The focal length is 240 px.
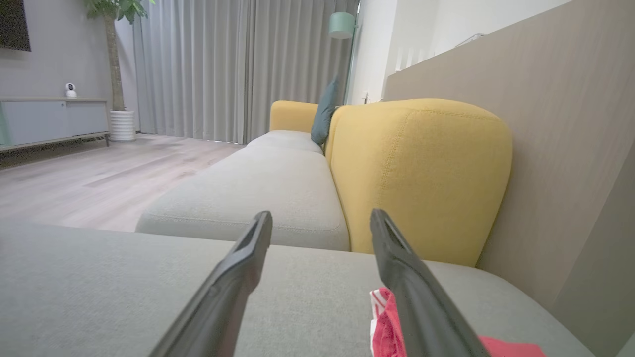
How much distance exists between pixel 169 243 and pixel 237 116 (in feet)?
11.59

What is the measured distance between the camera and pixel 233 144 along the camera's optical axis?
3.54 m

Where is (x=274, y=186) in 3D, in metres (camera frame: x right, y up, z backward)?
(-0.142, 0.040, -0.801)

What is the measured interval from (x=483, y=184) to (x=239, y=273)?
596mm

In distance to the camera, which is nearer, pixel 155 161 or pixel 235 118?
pixel 155 161

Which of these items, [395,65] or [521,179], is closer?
[521,179]

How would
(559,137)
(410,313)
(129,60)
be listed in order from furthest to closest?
(129,60)
(559,137)
(410,313)

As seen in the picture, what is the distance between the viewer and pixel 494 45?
2.158ft

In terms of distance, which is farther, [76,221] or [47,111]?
[47,111]

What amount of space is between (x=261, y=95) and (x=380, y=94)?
7.584 feet

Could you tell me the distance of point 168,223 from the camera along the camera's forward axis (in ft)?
1.98

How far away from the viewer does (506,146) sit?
20.22 inches

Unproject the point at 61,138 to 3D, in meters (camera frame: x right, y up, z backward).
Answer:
(-2.273, 0.537, -2.073)

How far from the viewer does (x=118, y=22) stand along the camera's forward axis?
2.90 metres

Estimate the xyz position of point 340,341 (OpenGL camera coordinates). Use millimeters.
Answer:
(25, -160, -271)

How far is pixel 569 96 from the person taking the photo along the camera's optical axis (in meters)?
0.44

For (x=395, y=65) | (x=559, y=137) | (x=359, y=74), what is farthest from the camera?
(x=359, y=74)

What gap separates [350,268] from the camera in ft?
1.36

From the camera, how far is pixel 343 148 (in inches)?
42.92

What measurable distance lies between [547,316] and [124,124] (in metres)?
3.84

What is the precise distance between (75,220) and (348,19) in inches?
121.96

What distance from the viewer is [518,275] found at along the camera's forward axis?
0.51 m

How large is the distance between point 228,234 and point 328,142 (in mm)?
1299
